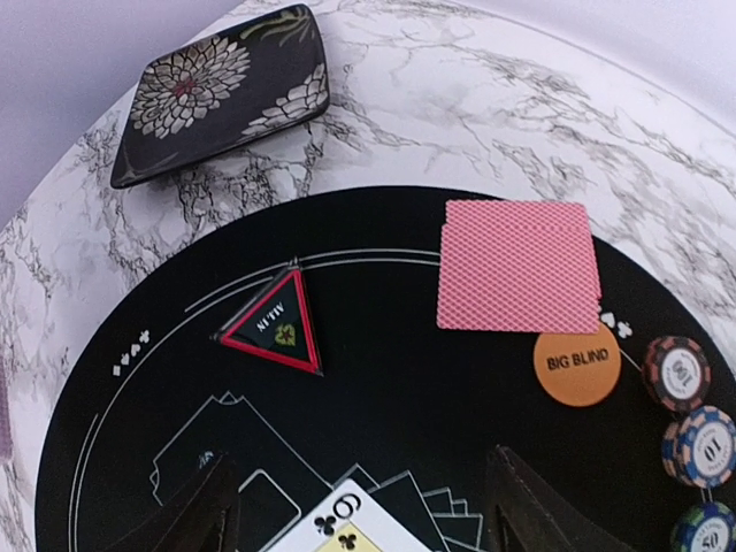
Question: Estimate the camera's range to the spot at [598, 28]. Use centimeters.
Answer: The depth is 27.0 cm.

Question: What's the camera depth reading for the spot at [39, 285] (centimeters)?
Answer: Approximately 28.4 cm.

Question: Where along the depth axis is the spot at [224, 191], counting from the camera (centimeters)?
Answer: It's roughly 27.7 cm from the lens.

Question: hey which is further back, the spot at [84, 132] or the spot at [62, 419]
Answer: Farther: the spot at [84, 132]

